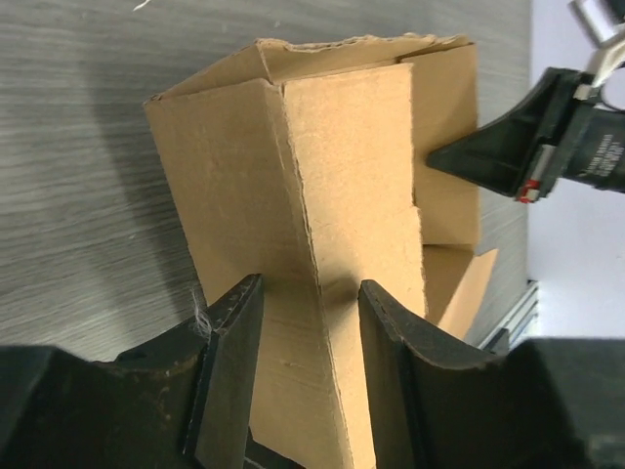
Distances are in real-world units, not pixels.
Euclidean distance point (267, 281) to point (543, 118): 0.254 m
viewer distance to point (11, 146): 0.151 m
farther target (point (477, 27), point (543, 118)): Point (477, 27)
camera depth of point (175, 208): 0.204 m
